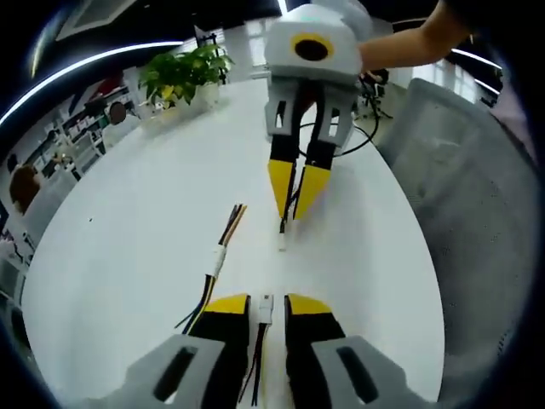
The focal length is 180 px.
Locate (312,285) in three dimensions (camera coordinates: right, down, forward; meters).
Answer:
(0.036, 0.066, 0.145)

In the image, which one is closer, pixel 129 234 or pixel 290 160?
pixel 290 160

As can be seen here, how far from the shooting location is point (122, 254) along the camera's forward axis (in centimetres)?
18.5

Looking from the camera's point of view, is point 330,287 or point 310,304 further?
point 330,287

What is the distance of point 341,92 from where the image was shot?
12.5cm

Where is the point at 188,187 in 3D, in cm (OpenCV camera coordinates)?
(-13.4, -3.6, 26.7)

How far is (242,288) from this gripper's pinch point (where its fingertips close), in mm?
41

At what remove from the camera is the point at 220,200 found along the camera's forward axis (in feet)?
0.769

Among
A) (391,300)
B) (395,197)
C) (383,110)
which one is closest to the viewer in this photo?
(391,300)

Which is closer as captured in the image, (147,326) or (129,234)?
(147,326)

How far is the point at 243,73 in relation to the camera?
3.600m

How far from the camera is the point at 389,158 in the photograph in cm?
28.6

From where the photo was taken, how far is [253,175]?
26.3 cm

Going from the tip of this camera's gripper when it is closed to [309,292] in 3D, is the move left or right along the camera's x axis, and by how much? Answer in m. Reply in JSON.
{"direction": "right", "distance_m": 0.035}

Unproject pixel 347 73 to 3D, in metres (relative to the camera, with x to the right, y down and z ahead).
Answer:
(0.058, -0.104, 0.099)

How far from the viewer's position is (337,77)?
0.360 ft

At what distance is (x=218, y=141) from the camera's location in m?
0.377

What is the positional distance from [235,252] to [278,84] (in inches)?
6.58

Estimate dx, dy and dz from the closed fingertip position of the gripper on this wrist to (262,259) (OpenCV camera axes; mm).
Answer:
(-6, -3, 45)

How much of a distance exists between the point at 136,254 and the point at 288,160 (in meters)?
0.220

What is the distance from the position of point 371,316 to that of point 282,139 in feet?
0.553

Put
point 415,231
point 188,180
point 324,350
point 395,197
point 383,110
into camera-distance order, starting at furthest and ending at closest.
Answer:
point 383,110 → point 188,180 → point 395,197 → point 415,231 → point 324,350

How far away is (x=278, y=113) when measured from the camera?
0.477ft

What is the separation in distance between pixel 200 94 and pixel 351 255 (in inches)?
27.44

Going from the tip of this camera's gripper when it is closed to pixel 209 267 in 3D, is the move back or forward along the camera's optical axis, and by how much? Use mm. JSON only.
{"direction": "forward", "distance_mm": 42}

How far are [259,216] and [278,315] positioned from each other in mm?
113

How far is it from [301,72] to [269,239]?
16.1 centimetres
